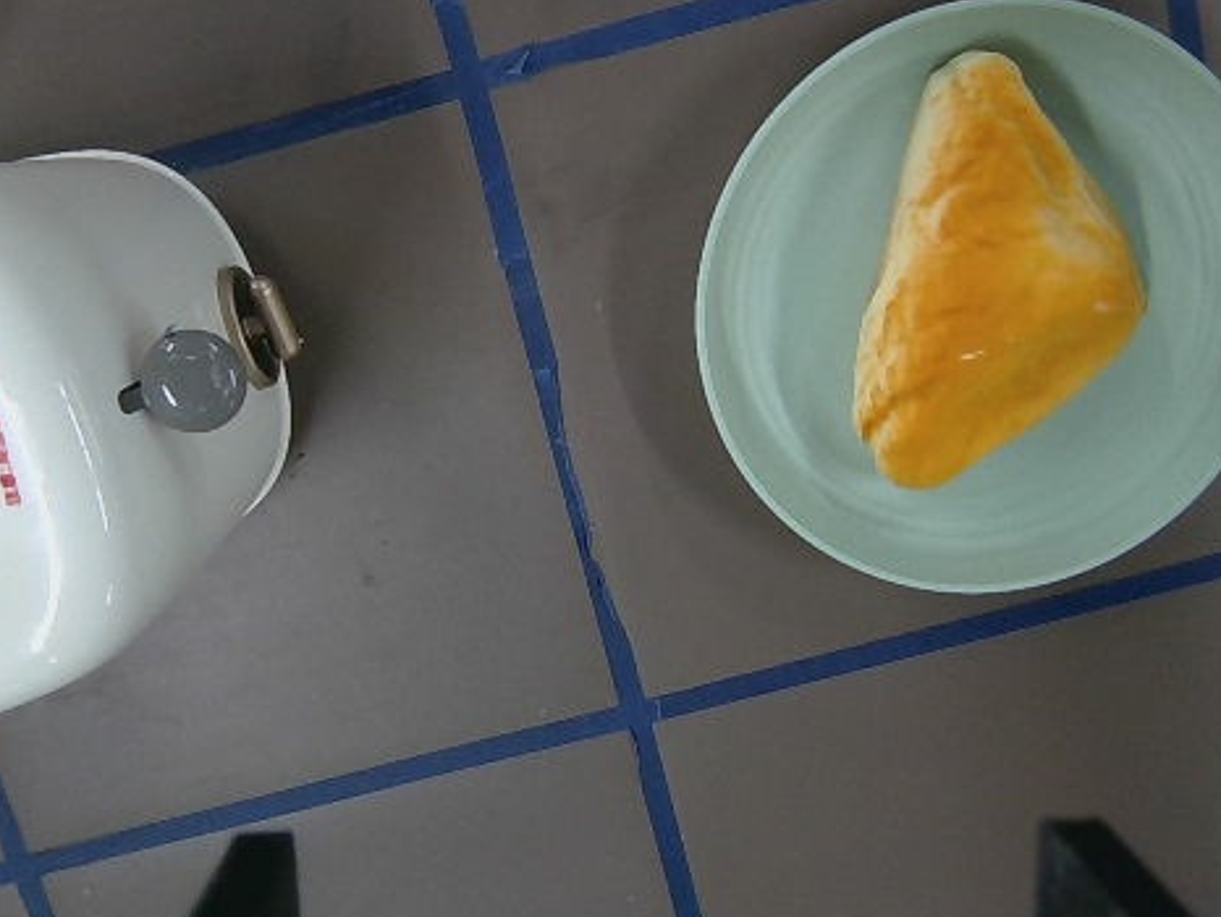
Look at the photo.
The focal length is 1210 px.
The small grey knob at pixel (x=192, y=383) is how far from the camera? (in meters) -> It's about 0.282 m away.
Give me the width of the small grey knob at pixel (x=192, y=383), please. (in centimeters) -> Looks like 2.5 cm.
